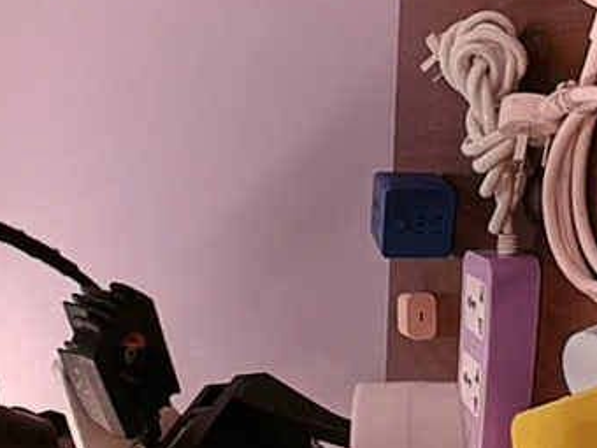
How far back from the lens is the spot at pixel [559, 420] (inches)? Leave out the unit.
4.5
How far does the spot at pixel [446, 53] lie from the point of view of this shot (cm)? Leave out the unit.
35.3
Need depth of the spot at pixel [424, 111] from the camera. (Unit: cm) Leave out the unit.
57.4
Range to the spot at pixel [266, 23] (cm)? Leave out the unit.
74.9
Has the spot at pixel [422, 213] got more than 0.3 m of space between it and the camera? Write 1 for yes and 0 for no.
1
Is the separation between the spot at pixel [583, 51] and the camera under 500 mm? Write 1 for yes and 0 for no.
1
